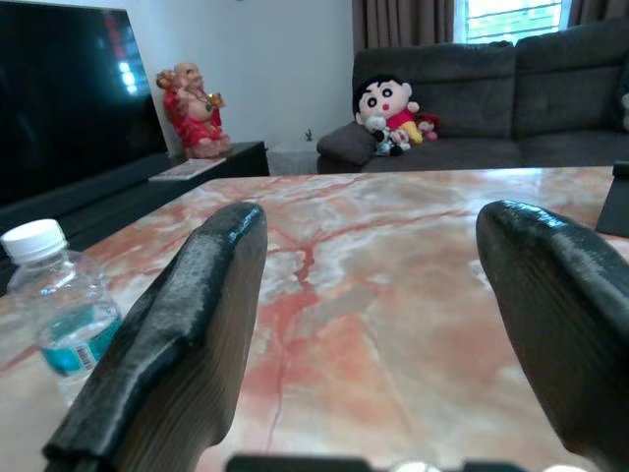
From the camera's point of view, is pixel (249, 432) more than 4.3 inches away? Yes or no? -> Yes
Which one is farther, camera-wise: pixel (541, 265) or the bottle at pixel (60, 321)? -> Probably the bottle at pixel (60, 321).
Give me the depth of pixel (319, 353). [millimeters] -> Approximately 305 millimeters.
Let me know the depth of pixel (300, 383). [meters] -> Roughly 0.279 meters from the viewpoint.
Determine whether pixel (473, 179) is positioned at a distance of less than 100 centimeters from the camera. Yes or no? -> Yes
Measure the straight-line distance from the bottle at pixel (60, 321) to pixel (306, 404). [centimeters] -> Roughly 16.3 centimeters.
